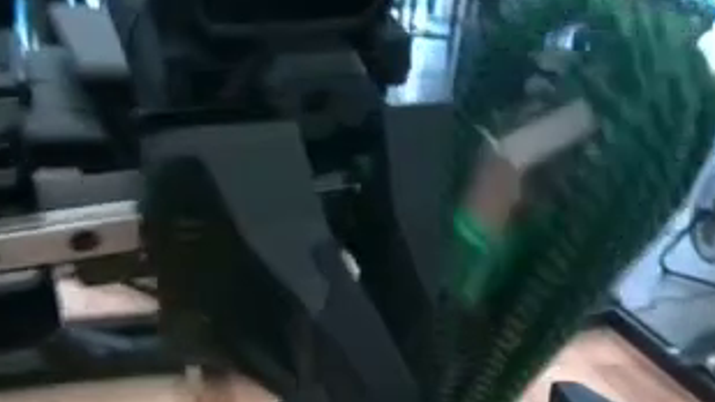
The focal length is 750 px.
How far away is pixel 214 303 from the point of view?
16.0 cm

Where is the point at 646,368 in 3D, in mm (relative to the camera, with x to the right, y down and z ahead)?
(267, 155, 673)

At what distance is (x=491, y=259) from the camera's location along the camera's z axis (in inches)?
4.06

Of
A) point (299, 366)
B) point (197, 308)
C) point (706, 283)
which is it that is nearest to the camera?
point (299, 366)

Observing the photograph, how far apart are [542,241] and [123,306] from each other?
618mm

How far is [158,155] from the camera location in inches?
5.59

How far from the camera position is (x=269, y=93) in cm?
17.2

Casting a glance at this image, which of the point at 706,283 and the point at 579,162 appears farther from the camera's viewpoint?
the point at 706,283

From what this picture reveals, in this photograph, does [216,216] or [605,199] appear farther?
[216,216]

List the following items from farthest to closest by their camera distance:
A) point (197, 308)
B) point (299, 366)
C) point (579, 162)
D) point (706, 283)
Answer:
point (706, 283), point (197, 308), point (299, 366), point (579, 162)

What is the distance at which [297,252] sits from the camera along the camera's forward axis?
0.141 metres

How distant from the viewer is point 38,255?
0.156m

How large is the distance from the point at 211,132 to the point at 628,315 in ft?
2.212

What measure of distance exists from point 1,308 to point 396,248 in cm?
8.9

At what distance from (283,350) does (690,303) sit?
302.1cm

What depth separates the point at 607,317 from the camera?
74.9cm

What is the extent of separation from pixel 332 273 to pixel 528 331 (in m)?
0.045

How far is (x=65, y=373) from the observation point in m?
0.580

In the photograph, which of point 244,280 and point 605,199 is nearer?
point 605,199

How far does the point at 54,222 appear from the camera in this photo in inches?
6.15

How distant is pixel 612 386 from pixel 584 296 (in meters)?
0.591

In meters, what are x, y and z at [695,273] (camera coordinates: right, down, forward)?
(1.428, 0.310, 3.114)

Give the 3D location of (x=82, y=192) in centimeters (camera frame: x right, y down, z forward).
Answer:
(-6.0, -0.1, 16.5)
